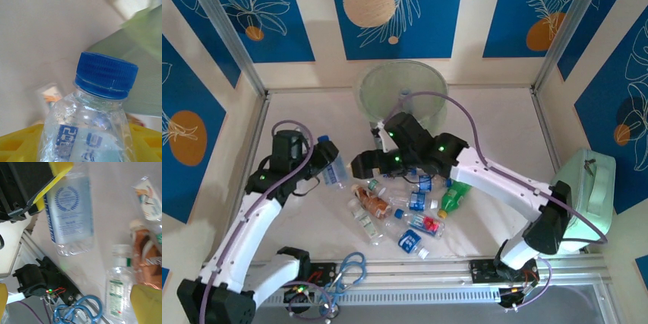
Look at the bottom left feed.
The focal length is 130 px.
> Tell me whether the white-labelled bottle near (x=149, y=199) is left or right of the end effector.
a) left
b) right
b)
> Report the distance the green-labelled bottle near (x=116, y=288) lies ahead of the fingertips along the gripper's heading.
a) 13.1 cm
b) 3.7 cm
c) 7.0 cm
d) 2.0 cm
a)
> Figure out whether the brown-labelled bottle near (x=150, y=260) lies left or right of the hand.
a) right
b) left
a)
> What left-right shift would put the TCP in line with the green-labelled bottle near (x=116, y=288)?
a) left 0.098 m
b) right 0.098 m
b)
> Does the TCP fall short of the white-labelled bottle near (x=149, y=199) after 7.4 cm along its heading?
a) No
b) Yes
b)
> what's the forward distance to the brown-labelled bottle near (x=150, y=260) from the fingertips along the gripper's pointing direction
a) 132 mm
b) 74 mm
a)
